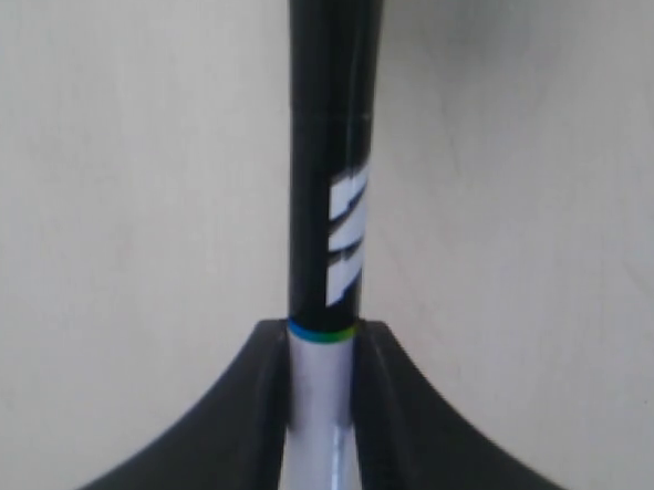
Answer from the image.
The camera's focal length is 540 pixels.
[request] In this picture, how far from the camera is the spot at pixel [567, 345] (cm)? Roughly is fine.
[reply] Estimated at 18 cm.
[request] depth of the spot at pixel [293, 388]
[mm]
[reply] Its depth is about 106 mm.
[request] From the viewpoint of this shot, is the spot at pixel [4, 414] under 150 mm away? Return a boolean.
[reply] false
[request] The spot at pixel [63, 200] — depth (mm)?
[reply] 175 mm.
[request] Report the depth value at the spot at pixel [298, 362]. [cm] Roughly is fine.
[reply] It's roughly 10 cm from the lens.
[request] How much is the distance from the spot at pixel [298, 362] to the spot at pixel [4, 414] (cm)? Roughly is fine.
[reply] It comes to 17 cm.
